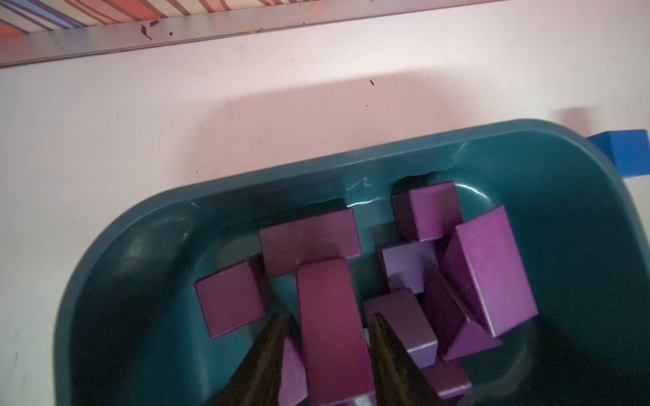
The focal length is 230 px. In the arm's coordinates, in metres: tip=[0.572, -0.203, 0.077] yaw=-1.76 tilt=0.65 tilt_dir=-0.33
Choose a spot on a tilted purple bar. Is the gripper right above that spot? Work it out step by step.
Tilted purple bar: at (327, 280)
Where the gripper would land: (322, 315)
Offset right in the image ≈ 0.003 m
Offset up in the image ≈ 0.015 m
Image right, in the arm's axes = (cos(yaw), sin(yaw)) = (cos(-1.76), sin(-1.76)) = (-0.188, -0.982)
Image up, in the arm's axes = (-sin(yaw), cos(yaw)) = (0.982, -0.188)
Move = offset right * image right + offset up * image up = 0.003 * (-0.188, -0.982) + 0.015 * (0.982, -0.188) = (0.014, -0.006) m
Goal = tip + move = (0.572, -0.203) + (0.014, -0.006) = (0.586, -0.209) m
Length of the move = sqrt(0.014^2 + (-0.006)^2) = 0.015 m
Lined up (within 0.02 m)? 0.015 < 0.02, so yes
